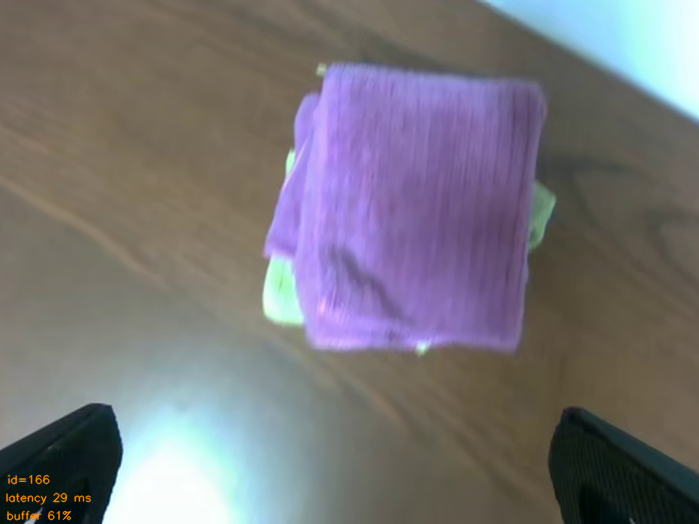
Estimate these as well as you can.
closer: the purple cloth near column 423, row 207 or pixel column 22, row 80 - The purple cloth near column 423, row 207.
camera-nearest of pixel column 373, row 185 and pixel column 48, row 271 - Pixel column 373, row 185.
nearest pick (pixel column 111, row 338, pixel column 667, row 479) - Pixel column 667, row 479.
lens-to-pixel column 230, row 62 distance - 39.8 cm.
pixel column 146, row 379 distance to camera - 36.0 cm.
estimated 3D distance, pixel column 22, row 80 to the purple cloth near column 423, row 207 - 35.6 cm.
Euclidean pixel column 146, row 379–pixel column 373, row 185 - 23.3 cm.
